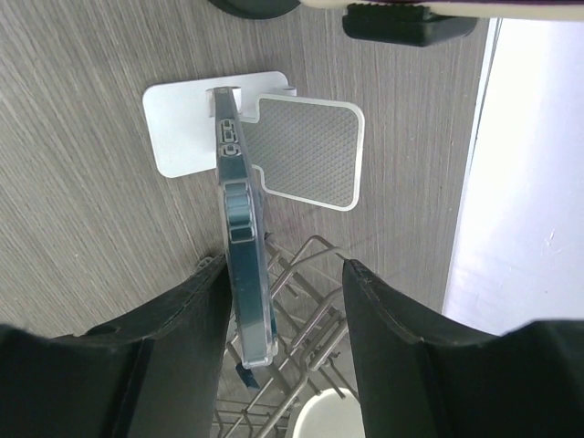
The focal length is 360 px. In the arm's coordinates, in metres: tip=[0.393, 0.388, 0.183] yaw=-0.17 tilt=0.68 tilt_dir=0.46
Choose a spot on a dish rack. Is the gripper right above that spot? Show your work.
Dish rack: pixel (313, 362)
Where the gripper would land: (177, 159)
Error right in the image ≈ 0.022 m
Error up in the image ≈ -0.083 m
Image right, in the arm's axes = (cos(yaw), sin(yaw)) = (cos(-0.17), sin(-0.17)) = (0.986, -0.169)
Image up, in the arm's axes = (-sin(yaw), cos(yaw)) = (0.169, 0.986)
Move = error right × image right + error up × image up = 0.022 × (0.986, -0.169) + (-0.083) × (0.169, 0.986) = (0.008, -0.086) m
Goal = tip + move = (0.393, 0.388) + (0.008, -0.086) = (0.401, 0.302) m
Distance to move = √(0.008² + (-0.086)²) = 0.086 m
Lined up (within 0.02 m)? 0.086 ≥ 0.02, so no
